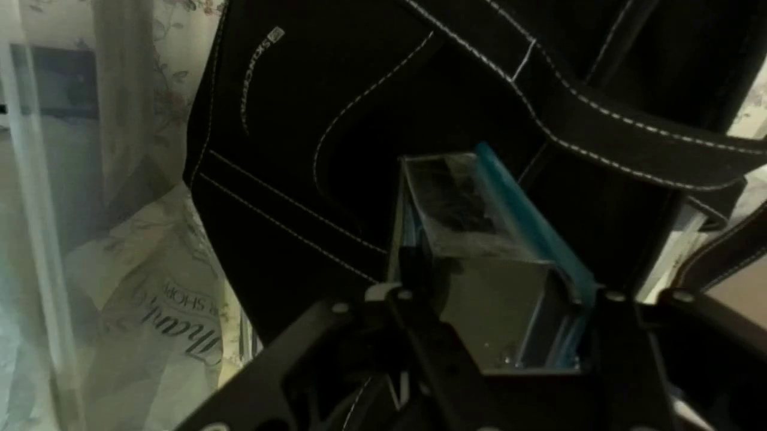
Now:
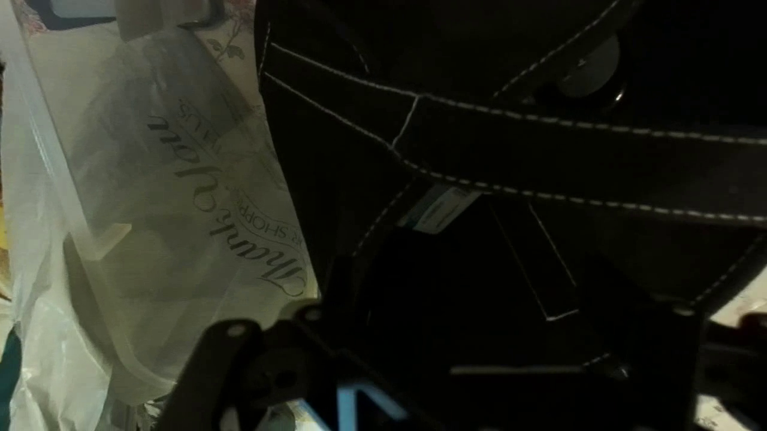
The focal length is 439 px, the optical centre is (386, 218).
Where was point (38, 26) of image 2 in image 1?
out of view
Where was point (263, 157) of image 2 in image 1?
[181, 231]
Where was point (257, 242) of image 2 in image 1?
[179, 317]
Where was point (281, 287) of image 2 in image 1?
[204, 360]
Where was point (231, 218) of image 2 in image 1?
[157, 301]
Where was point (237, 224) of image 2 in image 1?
[161, 303]
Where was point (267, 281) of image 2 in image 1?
[190, 357]
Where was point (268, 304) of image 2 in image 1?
[190, 382]
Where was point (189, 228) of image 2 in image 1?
[127, 324]
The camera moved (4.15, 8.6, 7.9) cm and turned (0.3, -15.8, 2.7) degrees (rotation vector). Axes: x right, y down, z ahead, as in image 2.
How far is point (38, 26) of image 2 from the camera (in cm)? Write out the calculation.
In image 1: out of view, so can't triangulate
Depth ≈ 38.2 cm
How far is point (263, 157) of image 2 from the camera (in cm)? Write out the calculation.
In image 1: (181, 231)
Lens distortion: small
Corrected for the turn = (181, 231) rotated by (-0.3, 15.8, -2.7) degrees = (315, 238)
Parallax in y = 238 - 157 = 81 px
Pixels from centre = 238 - 218 = 20 px
Depth = (focal length · move down - pixels from centre · move ahead) / parallax = (439 · 8.6 - 20 · 7.9) / 81 = (3775.4 - 158) / 81 = 3617.4 / 81 = 44.7 cm
